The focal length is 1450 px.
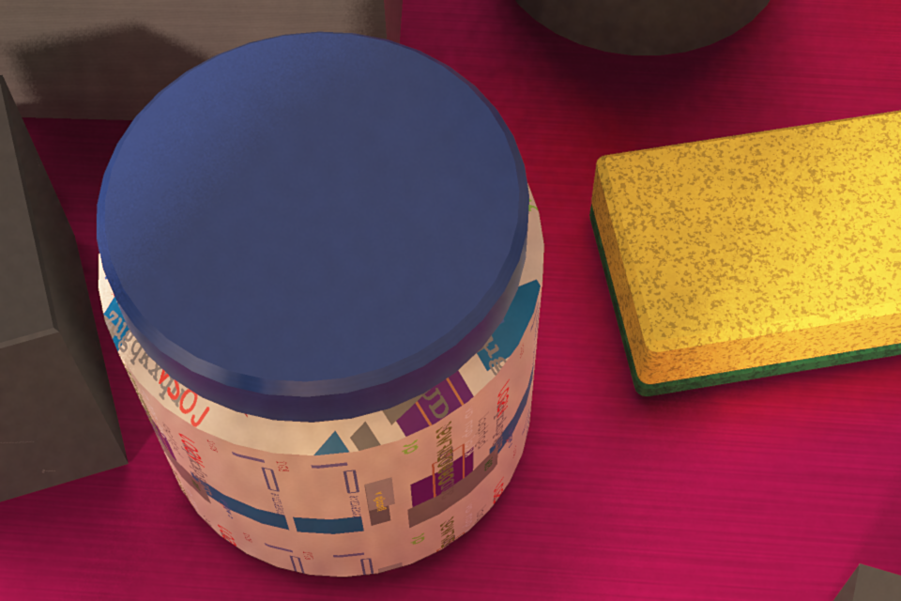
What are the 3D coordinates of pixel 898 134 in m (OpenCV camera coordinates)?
(0.113, -0.042, 0.365)

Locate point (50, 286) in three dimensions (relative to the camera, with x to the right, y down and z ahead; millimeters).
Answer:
(-83, -3, 299)

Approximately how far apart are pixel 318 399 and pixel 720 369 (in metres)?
0.13

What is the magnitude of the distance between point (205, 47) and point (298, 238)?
0.12 metres

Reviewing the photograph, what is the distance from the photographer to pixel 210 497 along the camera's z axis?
0.31 metres

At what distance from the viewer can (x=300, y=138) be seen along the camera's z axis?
0.923 feet

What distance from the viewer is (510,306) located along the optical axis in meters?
0.28

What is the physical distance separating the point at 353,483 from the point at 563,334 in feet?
0.33

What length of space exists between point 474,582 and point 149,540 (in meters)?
0.08

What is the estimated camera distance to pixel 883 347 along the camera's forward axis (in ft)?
1.18

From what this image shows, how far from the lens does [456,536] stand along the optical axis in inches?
13.19

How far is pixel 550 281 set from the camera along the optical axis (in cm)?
37.7

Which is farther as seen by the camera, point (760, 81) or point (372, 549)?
point (760, 81)

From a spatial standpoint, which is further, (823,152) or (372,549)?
(823,152)

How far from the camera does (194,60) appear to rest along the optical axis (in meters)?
0.38

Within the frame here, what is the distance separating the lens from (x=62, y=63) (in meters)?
0.38

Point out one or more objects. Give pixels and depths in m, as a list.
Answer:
- jar (327,297): 0.264 m

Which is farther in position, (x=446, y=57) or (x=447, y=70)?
(x=446, y=57)
